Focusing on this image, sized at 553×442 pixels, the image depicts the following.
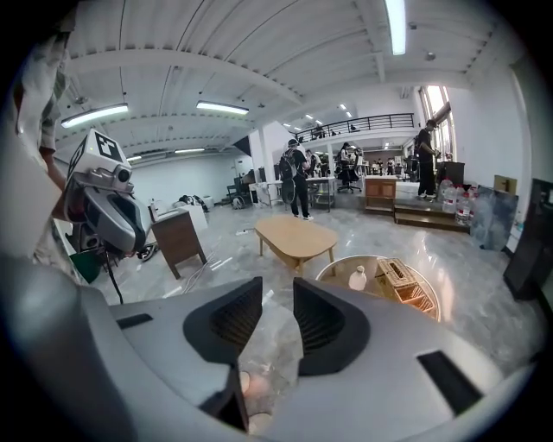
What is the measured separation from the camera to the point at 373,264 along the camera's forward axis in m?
0.683

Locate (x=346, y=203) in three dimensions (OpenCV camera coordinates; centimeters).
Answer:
(174.0, -34.2, 314.8)

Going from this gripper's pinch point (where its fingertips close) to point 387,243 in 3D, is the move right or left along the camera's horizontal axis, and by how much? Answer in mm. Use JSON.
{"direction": "right", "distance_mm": 1516}

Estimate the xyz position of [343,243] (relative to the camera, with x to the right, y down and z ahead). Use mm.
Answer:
(915, 387, 1715)

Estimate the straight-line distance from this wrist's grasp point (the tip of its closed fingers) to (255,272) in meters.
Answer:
1.479

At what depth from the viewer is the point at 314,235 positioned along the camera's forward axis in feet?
3.651

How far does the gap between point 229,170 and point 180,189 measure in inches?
106.83

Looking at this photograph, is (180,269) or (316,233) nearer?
(316,233)

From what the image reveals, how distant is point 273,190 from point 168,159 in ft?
16.103

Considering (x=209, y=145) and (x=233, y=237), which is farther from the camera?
(x=209, y=145)

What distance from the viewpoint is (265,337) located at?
0.729 metres

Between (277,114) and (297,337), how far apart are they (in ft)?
15.287

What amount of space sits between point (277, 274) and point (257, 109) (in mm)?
4170

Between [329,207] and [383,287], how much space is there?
2747mm

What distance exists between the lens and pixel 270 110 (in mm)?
3321

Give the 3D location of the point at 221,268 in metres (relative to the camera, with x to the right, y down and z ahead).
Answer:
(-0.735, 0.678, 1.546)

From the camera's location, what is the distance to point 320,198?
3.366m

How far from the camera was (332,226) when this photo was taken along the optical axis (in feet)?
7.557

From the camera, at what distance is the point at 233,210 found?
469.4 cm

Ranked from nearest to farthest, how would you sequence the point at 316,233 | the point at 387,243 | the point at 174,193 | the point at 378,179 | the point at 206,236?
the point at 316,233 → the point at 387,243 → the point at 378,179 → the point at 206,236 → the point at 174,193

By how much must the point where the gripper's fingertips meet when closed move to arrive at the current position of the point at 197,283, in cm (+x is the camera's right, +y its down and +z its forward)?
(-95.2, 74.2, 119.7)

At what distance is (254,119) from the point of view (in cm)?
377.7

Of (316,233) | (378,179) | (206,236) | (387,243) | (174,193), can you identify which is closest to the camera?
(316,233)

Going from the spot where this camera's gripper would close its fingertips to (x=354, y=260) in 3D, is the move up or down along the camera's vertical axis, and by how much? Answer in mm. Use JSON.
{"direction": "down", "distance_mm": 231}

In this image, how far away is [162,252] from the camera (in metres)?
1.232

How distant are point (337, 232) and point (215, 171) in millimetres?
6515

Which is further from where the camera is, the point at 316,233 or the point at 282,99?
the point at 282,99
